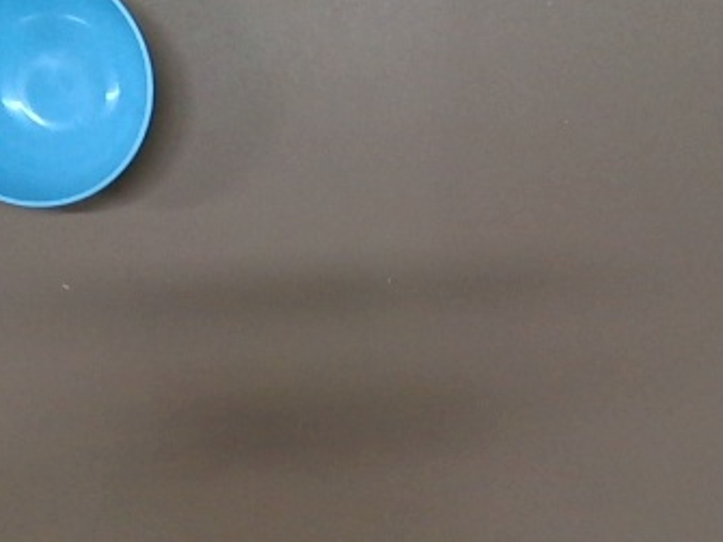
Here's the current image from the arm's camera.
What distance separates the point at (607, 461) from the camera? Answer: 0.56 m
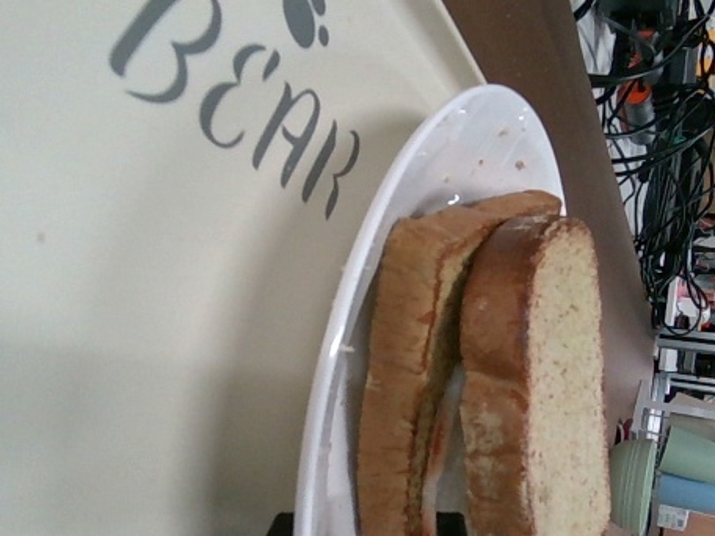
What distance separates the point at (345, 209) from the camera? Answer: 0.19 m
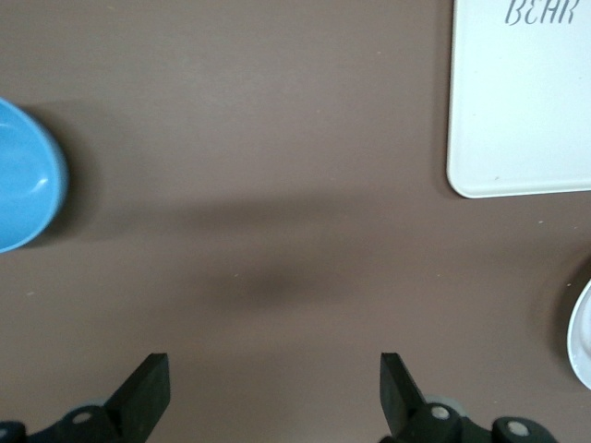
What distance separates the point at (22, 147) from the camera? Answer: 0.32 m
